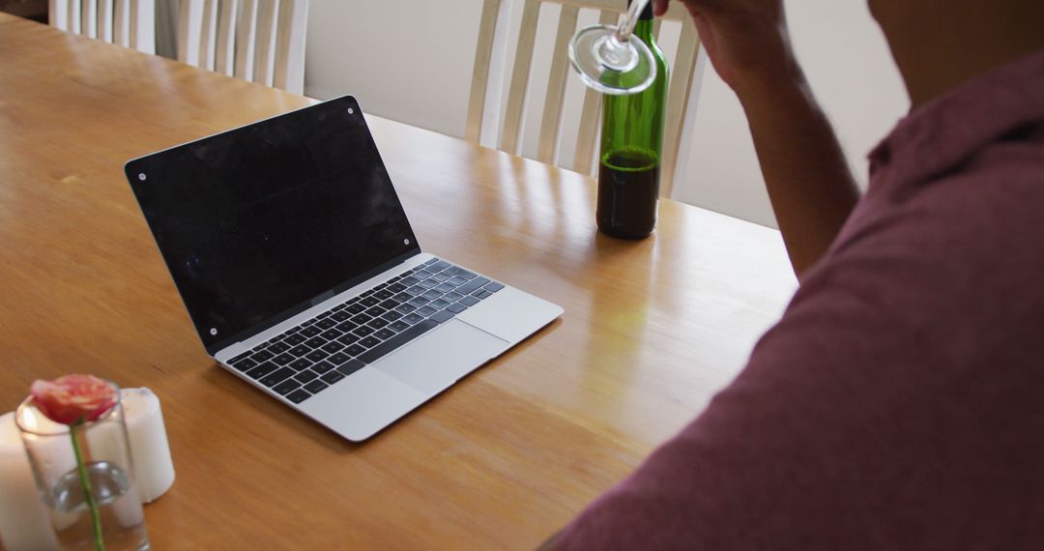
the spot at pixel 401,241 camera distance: 1.4 meters.
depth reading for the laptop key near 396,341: 1.3 meters.
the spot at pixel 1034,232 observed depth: 0.8 meters.
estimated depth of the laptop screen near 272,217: 1.3 meters.
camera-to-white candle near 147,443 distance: 1.1 meters.
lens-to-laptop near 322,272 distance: 1.3 meters.
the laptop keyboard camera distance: 1.3 meters.
